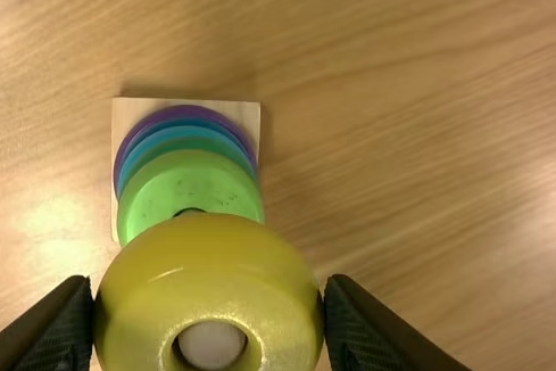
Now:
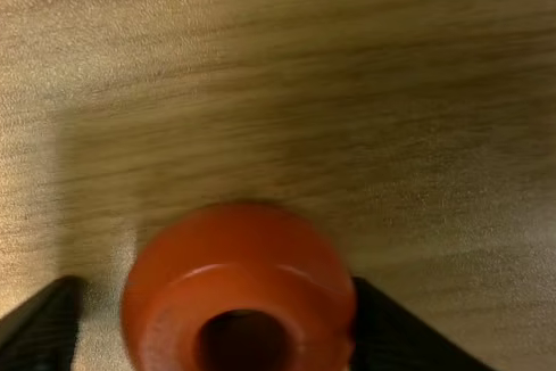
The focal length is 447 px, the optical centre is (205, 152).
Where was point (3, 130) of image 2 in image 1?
out of view
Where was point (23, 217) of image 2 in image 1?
out of view
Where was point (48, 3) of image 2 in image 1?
out of view
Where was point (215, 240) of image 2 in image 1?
moved
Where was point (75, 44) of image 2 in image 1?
out of view
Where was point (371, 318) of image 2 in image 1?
on the gripper
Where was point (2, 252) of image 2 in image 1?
out of view
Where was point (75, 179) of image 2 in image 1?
out of view
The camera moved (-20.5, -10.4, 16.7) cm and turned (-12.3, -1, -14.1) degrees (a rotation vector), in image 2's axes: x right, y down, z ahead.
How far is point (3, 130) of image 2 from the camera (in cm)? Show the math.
Match in image 1: out of view, so can't triangulate
Depth by eye ≈ 8.1 cm
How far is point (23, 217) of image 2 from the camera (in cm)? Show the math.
Match in image 1: out of view, so can't triangulate
Depth by eye ≈ 8.7 cm
